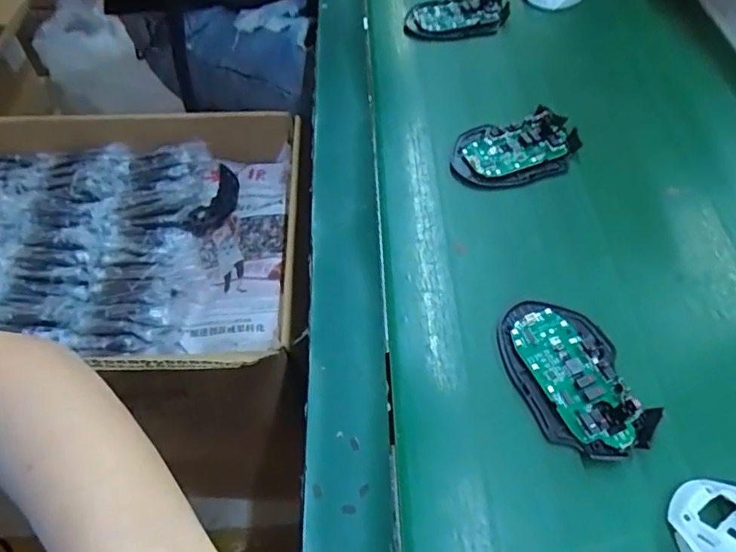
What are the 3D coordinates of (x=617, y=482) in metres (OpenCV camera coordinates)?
(0.145, 0.120, 0.317)

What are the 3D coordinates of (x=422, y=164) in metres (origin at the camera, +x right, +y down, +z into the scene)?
(0.048, -0.097, 0.475)

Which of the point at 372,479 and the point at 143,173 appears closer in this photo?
the point at 372,479

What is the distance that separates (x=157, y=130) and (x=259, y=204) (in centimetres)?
17.0

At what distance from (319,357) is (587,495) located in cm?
18.3

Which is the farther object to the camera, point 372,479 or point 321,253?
point 321,253

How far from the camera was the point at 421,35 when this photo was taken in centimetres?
57.8

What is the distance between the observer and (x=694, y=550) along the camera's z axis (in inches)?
11.53

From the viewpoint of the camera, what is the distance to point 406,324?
38.0 centimetres

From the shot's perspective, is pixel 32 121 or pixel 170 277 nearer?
pixel 170 277

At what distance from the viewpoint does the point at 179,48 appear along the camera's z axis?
87.3 cm

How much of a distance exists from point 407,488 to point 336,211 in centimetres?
22.3

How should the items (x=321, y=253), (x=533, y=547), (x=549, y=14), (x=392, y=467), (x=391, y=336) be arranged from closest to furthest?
(x=533, y=547), (x=392, y=467), (x=391, y=336), (x=321, y=253), (x=549, y=14)

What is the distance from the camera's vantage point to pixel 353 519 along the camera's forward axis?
12.19 inches

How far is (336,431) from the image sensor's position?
338mm

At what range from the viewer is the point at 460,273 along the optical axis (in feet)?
1.344

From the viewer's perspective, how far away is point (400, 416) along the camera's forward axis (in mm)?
345

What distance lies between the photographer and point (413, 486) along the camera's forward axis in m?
0.323

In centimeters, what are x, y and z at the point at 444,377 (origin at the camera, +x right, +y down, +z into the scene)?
(5.0, 6.7, 36.0)

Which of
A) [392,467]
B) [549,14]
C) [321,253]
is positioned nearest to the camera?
[392,467]

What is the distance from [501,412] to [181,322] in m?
0.397

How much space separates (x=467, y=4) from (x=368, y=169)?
26.0cm

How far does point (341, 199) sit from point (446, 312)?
135 mm
